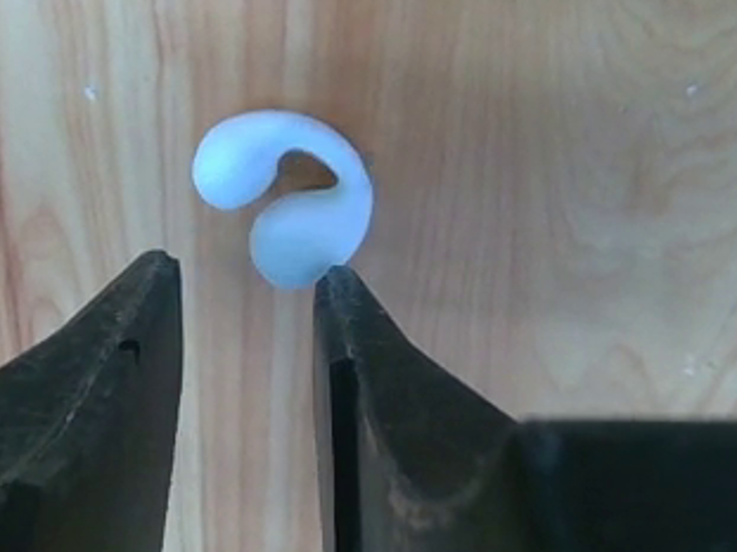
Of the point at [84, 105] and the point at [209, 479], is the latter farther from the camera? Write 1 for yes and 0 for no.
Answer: 1
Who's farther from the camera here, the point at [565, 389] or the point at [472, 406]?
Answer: point at [565, 389]
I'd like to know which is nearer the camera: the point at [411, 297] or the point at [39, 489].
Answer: point at [39, 489]
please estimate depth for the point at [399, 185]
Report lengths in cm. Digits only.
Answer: 16
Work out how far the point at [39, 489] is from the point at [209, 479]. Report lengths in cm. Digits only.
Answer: 14
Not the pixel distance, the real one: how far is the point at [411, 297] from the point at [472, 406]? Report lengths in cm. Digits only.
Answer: 8
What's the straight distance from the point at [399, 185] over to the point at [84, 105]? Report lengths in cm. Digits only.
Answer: 5
